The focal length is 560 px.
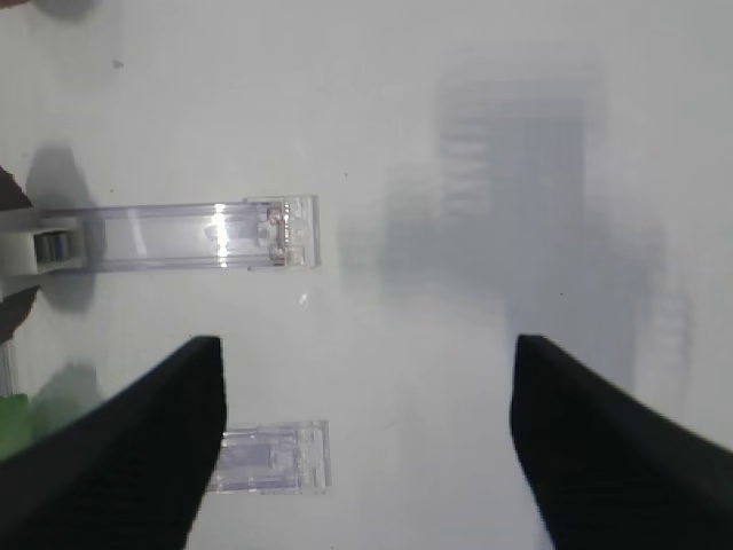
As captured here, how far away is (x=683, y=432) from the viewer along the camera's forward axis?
0.081 metres

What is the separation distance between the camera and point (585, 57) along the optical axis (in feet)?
0.926

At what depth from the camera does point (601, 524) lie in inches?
3.23

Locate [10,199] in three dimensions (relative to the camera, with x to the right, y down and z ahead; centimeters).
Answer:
(-16.6, -2.7, 26.0)

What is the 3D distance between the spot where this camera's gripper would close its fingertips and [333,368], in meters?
0.188

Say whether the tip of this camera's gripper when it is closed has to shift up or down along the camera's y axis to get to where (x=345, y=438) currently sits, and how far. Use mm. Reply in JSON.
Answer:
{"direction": "down", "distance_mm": 75}

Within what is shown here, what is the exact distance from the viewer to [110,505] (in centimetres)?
7.1

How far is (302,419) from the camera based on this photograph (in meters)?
0.310

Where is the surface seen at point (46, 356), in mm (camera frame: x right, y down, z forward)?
(-175, 54, 304)

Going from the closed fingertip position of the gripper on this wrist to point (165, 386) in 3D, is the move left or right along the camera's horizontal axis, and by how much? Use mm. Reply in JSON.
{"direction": "left", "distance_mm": 33}

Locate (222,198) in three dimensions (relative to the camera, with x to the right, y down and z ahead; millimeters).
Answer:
(-77, -31, 292)

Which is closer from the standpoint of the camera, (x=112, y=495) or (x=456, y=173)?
(x=112, y=495)

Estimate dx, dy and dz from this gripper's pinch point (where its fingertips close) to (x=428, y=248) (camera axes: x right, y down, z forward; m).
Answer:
(0.032, -0.030, 0.174)

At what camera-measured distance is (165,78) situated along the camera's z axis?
283 millimetres

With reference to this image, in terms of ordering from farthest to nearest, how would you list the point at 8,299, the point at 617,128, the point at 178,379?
the point at 617,128 → the point at 8,299 → the point at 178,379

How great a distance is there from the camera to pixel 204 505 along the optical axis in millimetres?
317

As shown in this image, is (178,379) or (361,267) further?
(361,267)

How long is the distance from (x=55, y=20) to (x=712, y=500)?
324 mm

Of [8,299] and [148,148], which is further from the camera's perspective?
[148,148]

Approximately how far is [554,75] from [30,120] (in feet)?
0.873

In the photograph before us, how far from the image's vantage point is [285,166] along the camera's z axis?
28.9 centimetres

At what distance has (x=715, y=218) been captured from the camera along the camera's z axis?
295 mm

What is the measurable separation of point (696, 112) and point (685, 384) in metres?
0.145

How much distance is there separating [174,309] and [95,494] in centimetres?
24.4

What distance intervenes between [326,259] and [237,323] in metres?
0.060

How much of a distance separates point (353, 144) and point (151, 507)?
0.226m

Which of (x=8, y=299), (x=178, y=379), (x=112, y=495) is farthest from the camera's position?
(x=8, y=299)
